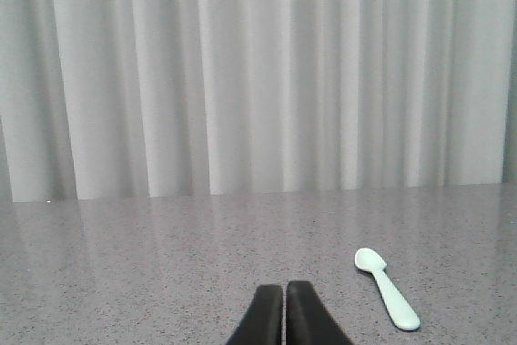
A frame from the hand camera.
1. Check the distance from my fingertips to the spoon at (389, 288).
13.1 in
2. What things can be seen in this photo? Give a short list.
spoon, speckled surface, pleated grey backdrop, dark gripper tips
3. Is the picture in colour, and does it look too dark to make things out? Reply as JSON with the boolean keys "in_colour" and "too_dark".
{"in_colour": true, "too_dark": false}
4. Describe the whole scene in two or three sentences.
A pale mint-coloured spoon lies on a speckled grey-brown surface, off to the right. Light grey pleated material hangs like a curtain across the background. The dark tips of a gripper poke in at the bottom edge.
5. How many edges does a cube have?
12 edges
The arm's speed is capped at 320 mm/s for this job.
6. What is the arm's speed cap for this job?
320 mm/s
